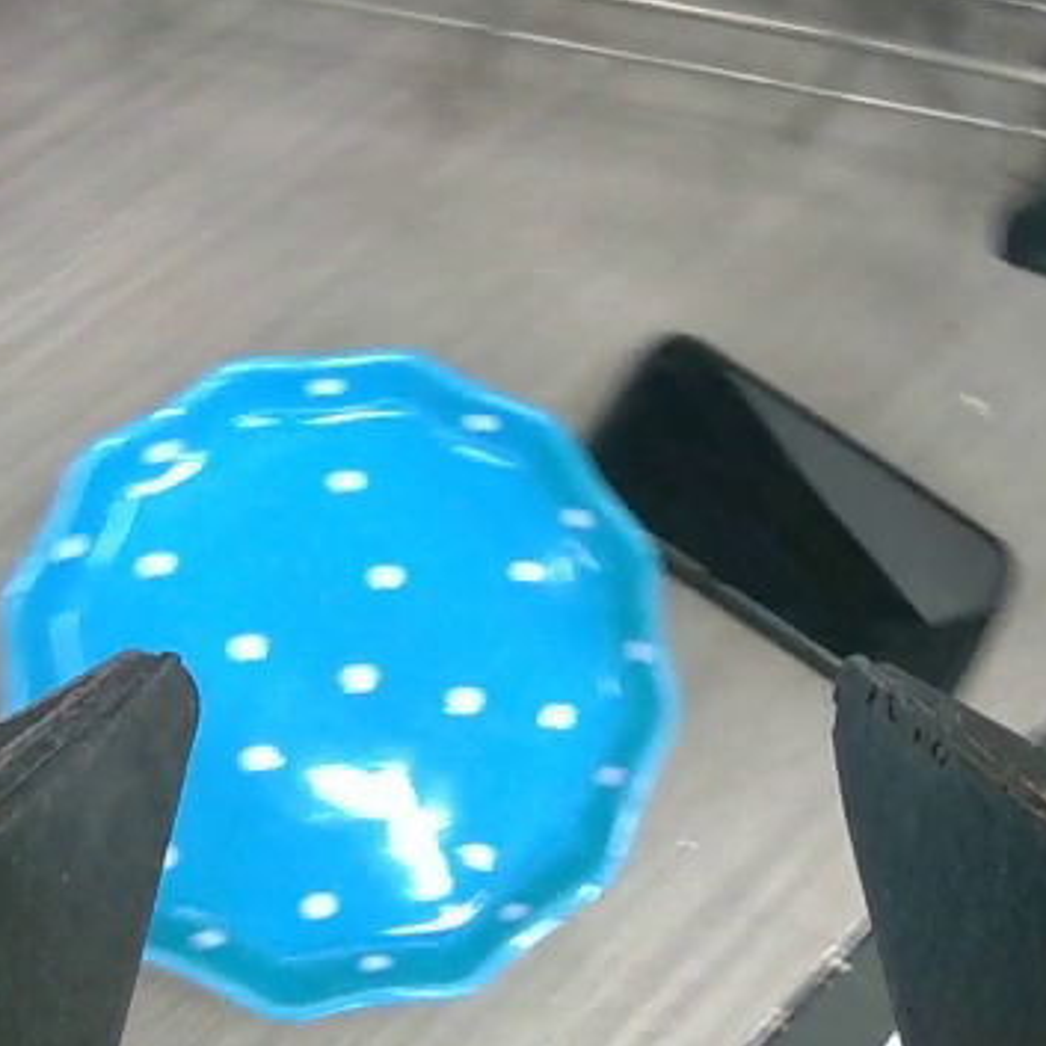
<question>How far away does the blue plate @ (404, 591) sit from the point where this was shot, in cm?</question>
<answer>36.4 centimetres</answer>
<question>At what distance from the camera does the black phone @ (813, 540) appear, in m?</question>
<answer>0.392 metres</answer>
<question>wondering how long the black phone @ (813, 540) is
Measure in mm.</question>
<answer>148 millimetres</answer>
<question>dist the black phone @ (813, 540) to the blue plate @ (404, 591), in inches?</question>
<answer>5.4 inches</answer>
